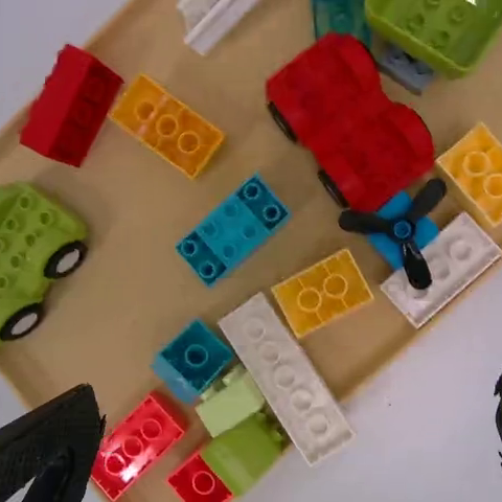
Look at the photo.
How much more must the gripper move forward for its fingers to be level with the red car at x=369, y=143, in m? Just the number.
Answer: 0.15
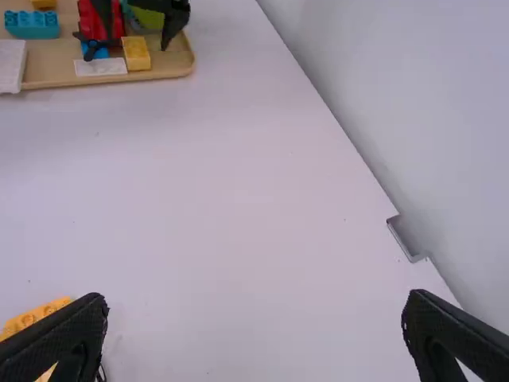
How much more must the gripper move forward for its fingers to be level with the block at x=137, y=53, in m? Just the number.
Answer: 0.41
